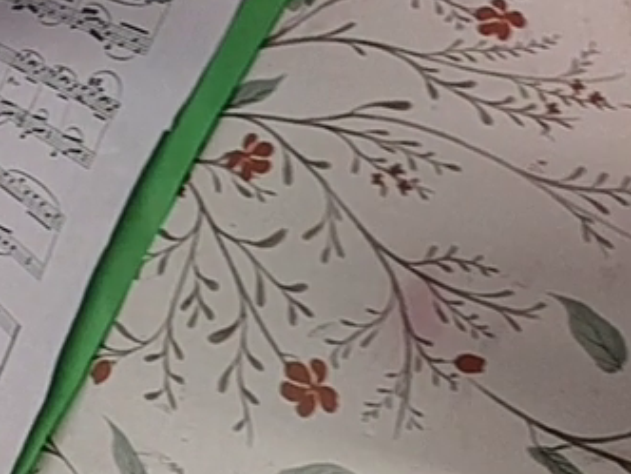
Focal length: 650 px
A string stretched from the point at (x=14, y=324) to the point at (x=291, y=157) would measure 129 mm.
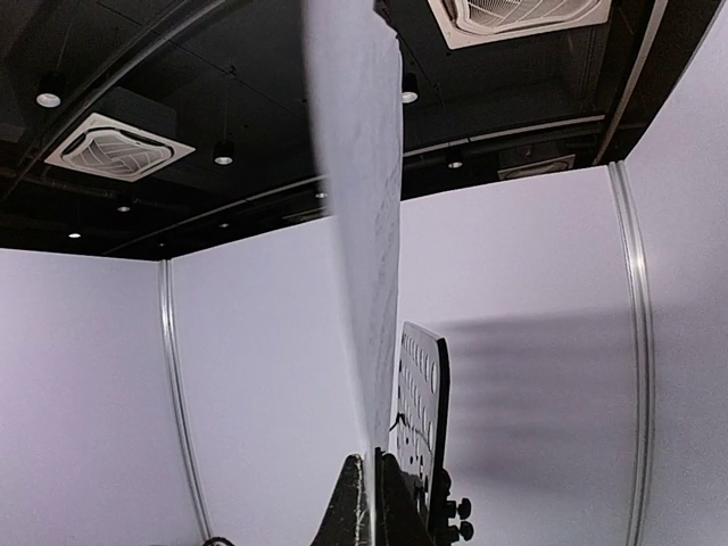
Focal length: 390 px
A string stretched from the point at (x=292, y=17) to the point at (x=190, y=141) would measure 1546 mm.
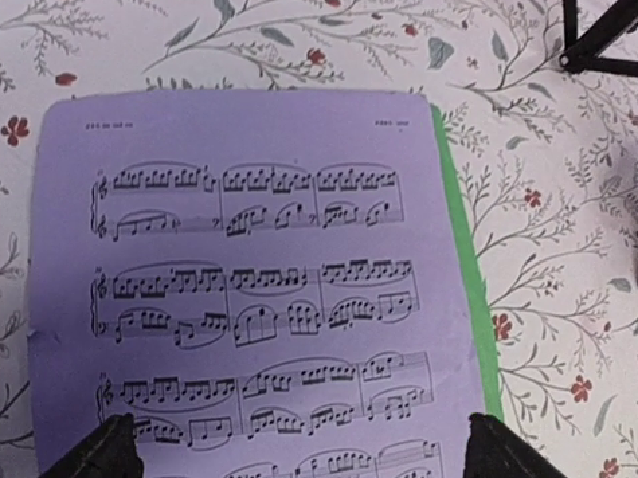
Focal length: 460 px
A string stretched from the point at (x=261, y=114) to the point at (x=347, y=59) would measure 72 mm.
